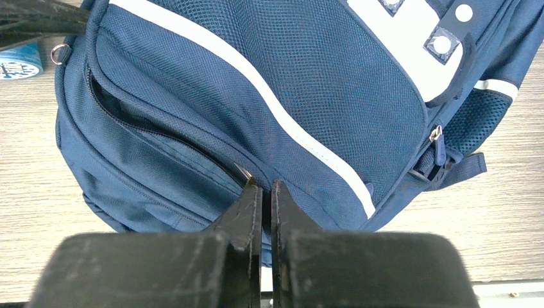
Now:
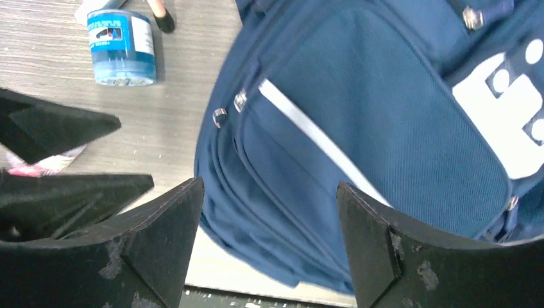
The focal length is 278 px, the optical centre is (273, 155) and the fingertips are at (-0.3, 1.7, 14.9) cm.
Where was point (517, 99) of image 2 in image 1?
[413, 17]
